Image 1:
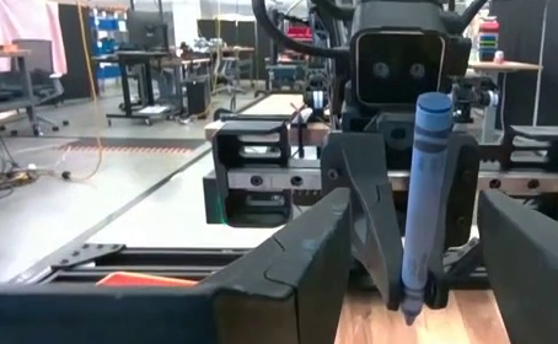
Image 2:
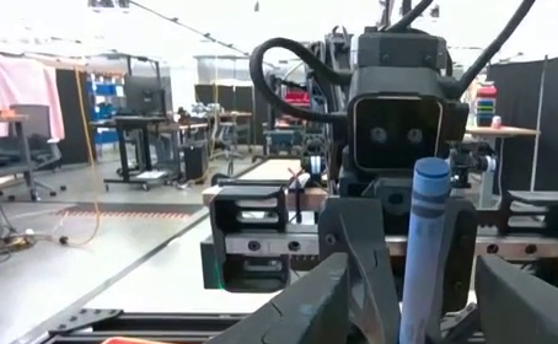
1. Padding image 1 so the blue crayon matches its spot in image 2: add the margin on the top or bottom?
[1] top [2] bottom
1
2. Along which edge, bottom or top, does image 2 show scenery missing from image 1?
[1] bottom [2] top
2
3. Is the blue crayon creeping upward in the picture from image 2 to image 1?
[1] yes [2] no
1
